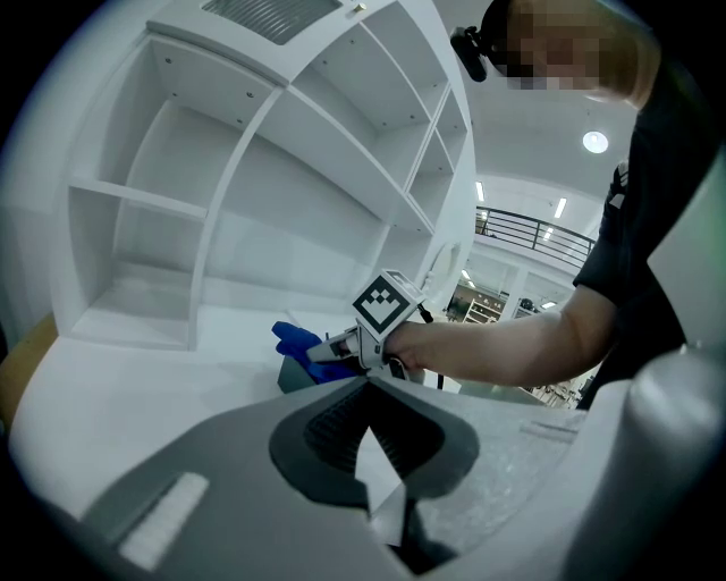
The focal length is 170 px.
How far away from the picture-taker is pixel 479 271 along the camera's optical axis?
388.6 centimetres

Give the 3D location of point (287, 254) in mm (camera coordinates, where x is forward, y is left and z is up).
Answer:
(570, 276, 131)

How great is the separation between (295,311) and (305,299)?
65 millimetres

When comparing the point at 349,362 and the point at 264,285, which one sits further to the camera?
the point at 264,285

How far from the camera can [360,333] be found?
21.1 cm

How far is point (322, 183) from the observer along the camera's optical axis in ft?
1.793

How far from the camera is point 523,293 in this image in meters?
2.920

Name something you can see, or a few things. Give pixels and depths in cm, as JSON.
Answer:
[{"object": "box", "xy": [297, 372], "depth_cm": 25.0}, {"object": "cloth", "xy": [297, 340], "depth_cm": 26.7}]

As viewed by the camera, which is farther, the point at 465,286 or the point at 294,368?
the point at 465,286

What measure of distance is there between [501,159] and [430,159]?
4.480 meters

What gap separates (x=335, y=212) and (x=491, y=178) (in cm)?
552.4

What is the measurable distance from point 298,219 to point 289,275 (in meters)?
0.204

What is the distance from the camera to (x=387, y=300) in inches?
7.92

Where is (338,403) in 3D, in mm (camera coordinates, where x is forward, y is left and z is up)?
(76, 13, -55)

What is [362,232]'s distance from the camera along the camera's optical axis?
0.761 metres

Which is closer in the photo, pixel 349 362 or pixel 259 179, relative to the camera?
pixel 349 362

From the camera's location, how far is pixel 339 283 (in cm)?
78.5

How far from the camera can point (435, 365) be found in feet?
0.661
